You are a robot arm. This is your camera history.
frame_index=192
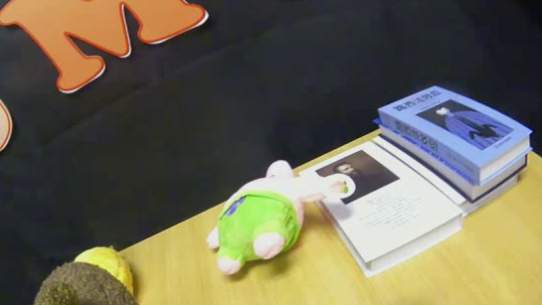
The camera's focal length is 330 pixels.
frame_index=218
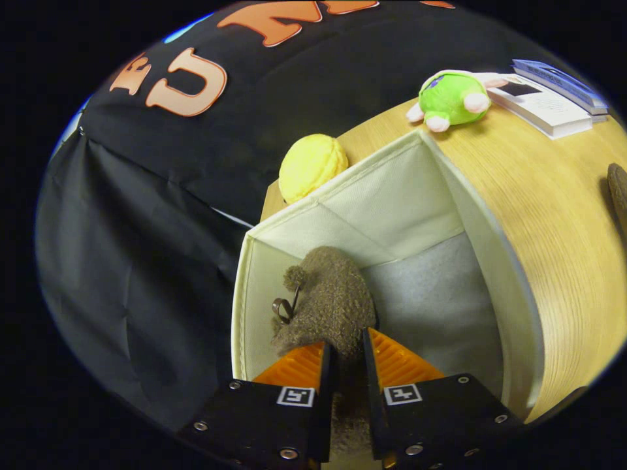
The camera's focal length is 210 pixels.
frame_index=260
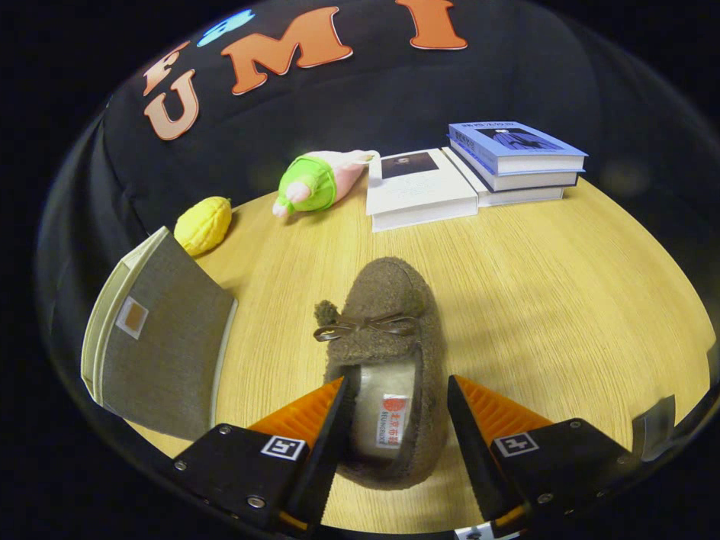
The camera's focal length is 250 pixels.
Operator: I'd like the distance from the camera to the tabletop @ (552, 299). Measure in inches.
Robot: 7.8 inches
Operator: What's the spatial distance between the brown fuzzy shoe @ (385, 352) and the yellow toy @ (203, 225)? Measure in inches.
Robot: 21.3 inches
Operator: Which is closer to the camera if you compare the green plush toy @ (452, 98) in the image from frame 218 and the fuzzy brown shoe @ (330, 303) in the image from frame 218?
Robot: the fuzzy brown shoe
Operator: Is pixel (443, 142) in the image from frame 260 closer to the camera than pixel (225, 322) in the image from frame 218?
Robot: yes
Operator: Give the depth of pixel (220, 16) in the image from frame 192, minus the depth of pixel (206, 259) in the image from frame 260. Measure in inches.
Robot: 3.4 inches
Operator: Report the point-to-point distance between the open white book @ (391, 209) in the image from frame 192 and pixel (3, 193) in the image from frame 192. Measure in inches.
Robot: 32.0 inches
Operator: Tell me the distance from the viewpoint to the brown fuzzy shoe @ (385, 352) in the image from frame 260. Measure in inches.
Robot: 5.7 inches
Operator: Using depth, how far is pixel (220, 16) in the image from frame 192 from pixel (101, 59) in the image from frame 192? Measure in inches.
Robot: 10.0 inches
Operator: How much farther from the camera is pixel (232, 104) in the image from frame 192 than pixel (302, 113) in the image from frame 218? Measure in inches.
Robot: 5.9 inches
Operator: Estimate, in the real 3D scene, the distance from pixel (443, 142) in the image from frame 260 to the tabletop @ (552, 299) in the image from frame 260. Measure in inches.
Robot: 23.2 inches
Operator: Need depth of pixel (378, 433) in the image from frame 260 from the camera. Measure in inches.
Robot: 4.5 inches
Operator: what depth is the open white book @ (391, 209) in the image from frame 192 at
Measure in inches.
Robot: 17.6 inches
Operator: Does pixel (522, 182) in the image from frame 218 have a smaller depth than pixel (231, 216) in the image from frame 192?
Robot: yes
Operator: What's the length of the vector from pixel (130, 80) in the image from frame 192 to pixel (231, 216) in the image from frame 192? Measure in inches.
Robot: 14.7 inches
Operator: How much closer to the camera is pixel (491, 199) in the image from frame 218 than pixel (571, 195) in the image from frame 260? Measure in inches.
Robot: 3.5 inches
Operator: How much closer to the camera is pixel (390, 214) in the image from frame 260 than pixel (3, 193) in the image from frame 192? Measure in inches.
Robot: 9.1 inches
